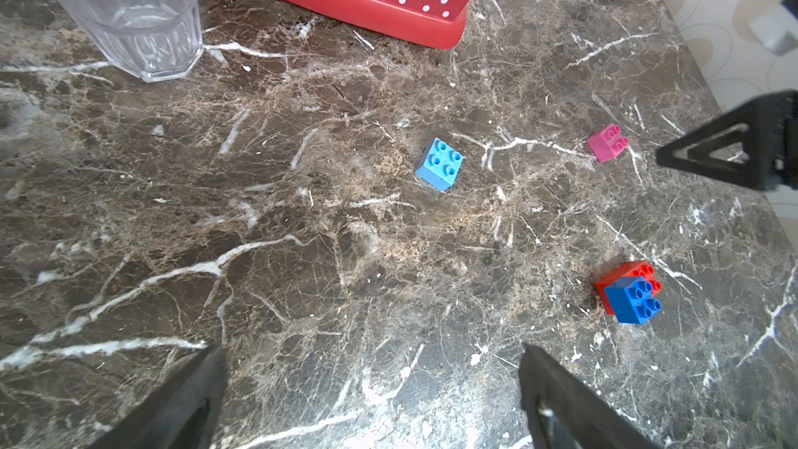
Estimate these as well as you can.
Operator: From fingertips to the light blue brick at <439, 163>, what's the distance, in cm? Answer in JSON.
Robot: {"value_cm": 19.3}
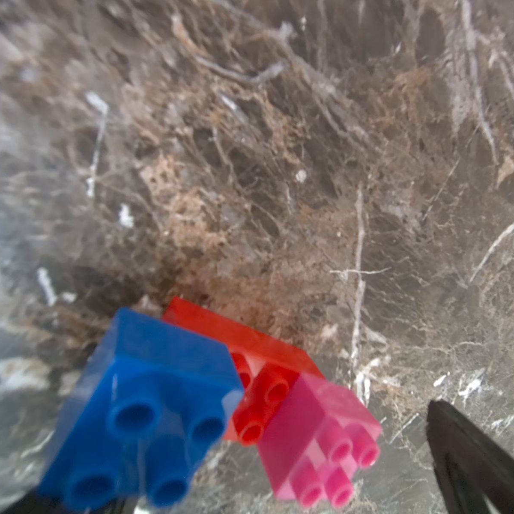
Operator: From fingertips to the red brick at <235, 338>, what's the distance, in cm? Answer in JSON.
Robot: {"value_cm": 3.1}
